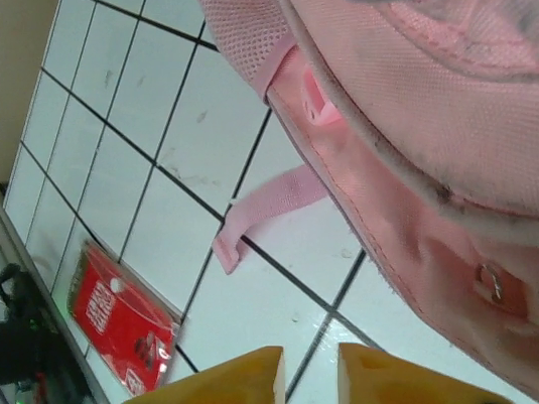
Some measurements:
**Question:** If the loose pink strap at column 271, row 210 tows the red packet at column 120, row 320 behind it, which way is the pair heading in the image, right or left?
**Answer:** right

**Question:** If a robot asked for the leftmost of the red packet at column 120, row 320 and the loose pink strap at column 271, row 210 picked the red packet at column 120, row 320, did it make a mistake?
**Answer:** no

